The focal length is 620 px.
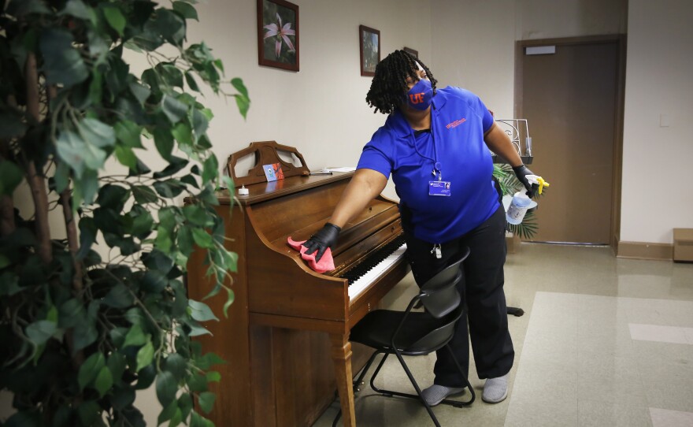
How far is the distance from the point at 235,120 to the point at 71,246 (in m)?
1.51

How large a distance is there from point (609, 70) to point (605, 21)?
1.41 ft

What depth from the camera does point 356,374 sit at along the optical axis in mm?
3186

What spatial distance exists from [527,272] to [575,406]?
2291 millimetres

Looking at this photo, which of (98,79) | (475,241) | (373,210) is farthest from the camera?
(373,210)

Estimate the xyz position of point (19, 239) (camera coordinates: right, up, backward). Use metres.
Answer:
(-0.59, -0.05, -1.11)

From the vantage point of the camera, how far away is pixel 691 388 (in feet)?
9.54

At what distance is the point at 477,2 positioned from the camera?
18.6 ft

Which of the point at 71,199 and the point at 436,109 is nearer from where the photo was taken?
the point at 71,199

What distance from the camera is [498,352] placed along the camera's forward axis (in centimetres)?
285

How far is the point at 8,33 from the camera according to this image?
3.56 ft

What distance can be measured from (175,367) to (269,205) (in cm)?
124

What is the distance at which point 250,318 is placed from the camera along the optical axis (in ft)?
7.32

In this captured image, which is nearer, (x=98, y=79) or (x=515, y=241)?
(x=98, y=79)

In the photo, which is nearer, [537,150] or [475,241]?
[475,241]

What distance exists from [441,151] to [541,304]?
6.96ft

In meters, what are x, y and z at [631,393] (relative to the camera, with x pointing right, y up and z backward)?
(1.32, -0.83, -2.87)

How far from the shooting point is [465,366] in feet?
9.55

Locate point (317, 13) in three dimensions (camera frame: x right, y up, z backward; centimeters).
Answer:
(-16, 112, -346)

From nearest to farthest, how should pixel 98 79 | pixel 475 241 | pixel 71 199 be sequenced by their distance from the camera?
pixel 98 79 → pixel 71 199 → pixel 475 241

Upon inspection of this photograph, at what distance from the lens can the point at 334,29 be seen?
367cm

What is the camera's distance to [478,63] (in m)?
5.73

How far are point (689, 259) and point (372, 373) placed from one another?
3.29 metres
